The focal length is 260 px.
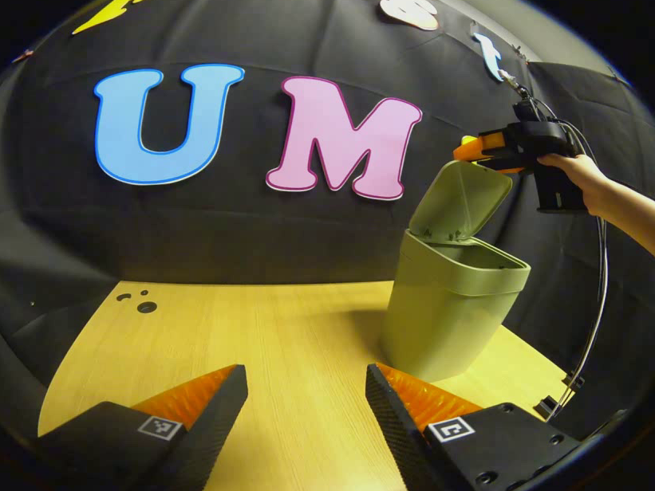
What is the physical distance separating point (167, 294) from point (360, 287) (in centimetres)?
55.9

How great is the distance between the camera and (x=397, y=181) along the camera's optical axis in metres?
0.628

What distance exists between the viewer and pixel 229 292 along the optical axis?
0.635 metres

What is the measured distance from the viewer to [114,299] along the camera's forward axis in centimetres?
48.3

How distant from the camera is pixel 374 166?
0.593m

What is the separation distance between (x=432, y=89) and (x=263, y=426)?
3.069ft

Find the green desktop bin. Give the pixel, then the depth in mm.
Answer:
[447, 314], 348 mm

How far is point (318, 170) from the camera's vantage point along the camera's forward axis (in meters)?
0.557

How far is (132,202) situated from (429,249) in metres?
0.613

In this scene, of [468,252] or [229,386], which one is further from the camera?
[468,252]

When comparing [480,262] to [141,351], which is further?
[480,262]

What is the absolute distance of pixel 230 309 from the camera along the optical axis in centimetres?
56.5

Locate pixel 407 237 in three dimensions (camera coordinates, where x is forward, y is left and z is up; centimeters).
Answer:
(46.0, -14.9, 1.7)

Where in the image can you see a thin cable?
(604, 276)

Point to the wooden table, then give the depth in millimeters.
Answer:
[272,337], 496 millimeters

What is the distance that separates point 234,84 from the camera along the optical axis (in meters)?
0.408

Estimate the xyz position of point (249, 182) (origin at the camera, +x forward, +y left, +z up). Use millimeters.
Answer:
(520, 167, 158)

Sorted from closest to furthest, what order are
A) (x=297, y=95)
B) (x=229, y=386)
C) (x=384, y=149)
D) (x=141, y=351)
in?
(x=229, y=386)
(x=141, y=351)
(x=297, y=95)
(x=384, y=149)

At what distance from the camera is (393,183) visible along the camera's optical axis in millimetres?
628

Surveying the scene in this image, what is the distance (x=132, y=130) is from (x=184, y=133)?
0.119 meters
